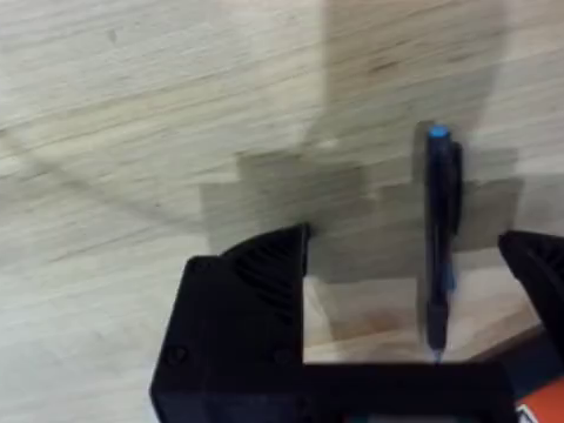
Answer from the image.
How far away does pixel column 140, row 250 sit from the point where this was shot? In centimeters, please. 20.9 centimeters
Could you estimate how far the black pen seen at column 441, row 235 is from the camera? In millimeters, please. 198 millimeters
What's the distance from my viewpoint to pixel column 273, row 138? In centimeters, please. 18.1 centimeters
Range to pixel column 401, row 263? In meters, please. 0.215 meters
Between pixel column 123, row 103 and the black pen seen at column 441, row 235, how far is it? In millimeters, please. 149 millimeters
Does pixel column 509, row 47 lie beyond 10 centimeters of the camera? Yep
